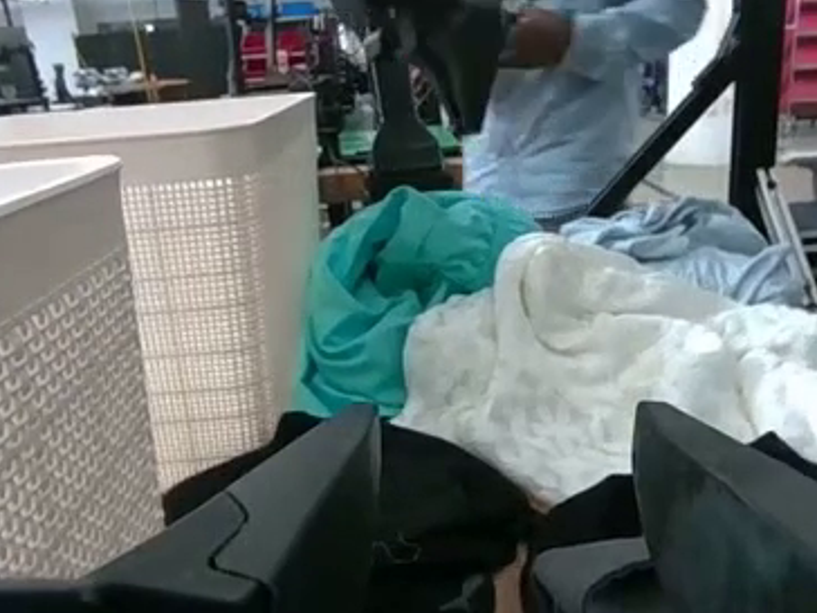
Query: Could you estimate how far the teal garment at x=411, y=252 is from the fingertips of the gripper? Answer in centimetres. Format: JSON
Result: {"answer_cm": 44.2}
